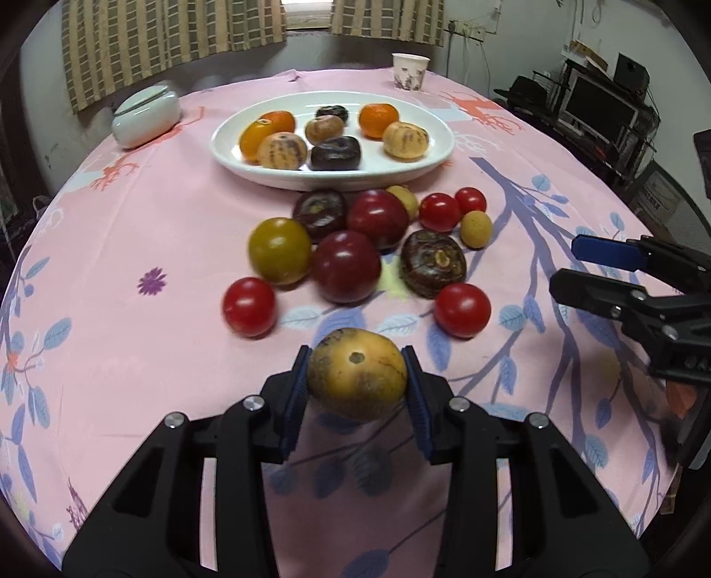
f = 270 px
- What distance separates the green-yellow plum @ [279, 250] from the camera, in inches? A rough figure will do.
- 6 in.
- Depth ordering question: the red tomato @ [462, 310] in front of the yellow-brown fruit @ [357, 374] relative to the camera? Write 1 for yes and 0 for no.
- 0
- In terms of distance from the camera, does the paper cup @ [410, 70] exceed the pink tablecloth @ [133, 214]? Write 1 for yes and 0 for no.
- 1
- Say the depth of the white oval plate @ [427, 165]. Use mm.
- 194 mm.
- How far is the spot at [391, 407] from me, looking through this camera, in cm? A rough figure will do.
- 10 cm.
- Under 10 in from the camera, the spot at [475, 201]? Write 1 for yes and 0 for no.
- 1
